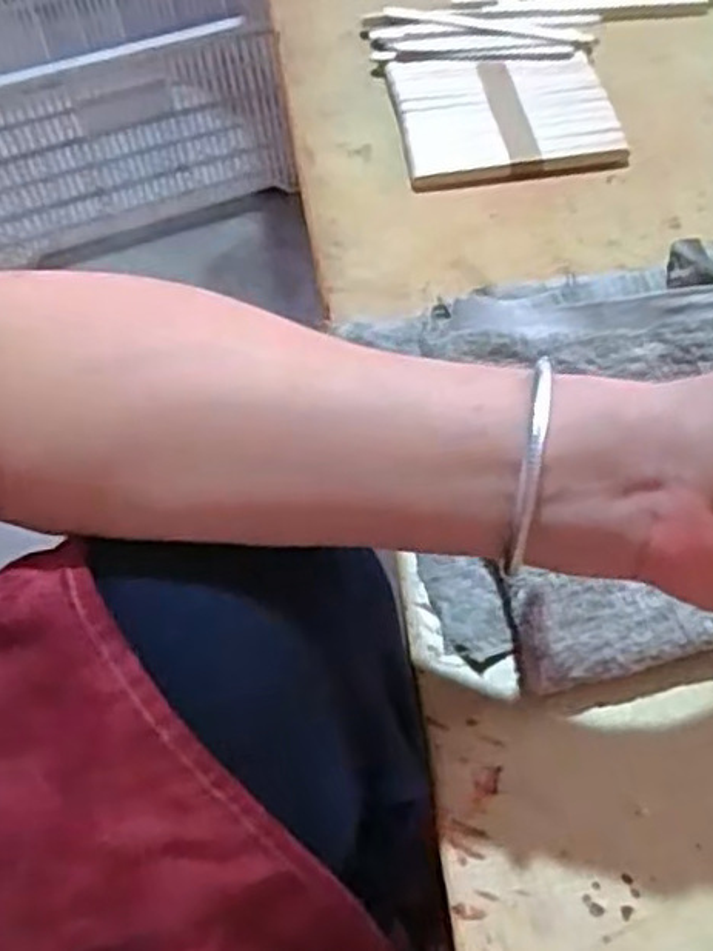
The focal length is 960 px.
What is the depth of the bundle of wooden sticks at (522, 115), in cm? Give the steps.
Edges: (398, 128), (611, 101)
Real size ≈ 12.5 cm
Size in pixels = √((611 − 398)² + (128 − 101)²) = 215 px
Distance from the camera = focal length × real size / size in pixels = 960 × 12.5 / 215 = 55.8 cm
